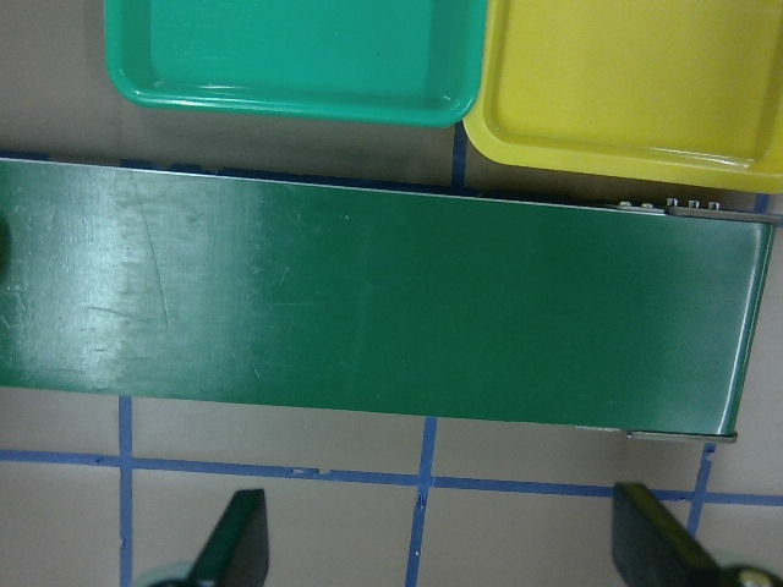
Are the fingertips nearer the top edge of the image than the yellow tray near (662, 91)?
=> No
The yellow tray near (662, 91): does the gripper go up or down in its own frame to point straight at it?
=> Up
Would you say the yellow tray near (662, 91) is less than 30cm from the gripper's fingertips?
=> No
